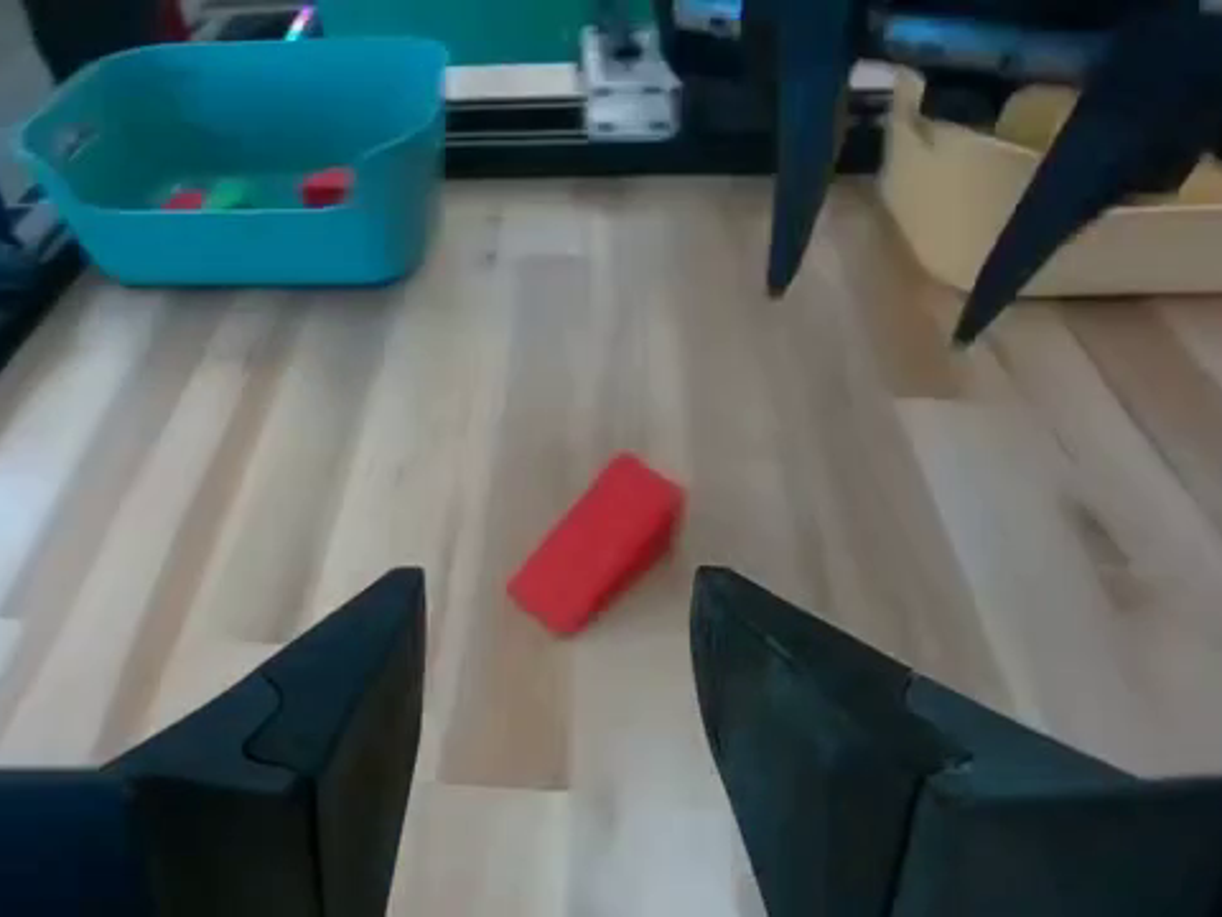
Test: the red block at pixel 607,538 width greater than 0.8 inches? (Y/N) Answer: Y.
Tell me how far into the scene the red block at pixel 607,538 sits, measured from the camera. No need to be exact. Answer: Approx. 11 inches.
